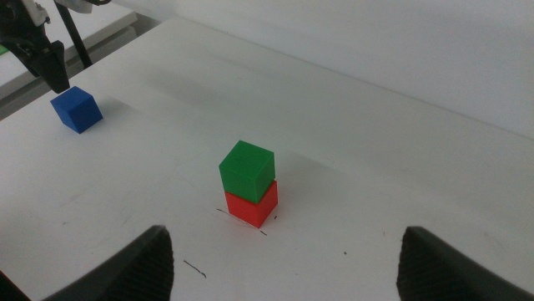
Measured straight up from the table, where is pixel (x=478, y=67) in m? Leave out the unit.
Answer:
0.094
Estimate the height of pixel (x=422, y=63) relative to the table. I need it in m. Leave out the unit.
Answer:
0.072
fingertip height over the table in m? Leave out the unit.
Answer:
0.340
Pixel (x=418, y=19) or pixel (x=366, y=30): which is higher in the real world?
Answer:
pixel (x=418, y=19)
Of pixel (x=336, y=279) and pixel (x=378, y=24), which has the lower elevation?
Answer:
pixel (x=336, y=279)
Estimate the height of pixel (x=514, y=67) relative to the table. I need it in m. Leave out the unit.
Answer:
0.111
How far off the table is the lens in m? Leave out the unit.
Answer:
0.449
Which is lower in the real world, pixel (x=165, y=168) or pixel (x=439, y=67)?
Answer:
pixel (x=165, y=168)
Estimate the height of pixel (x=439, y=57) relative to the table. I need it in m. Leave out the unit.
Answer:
0.091
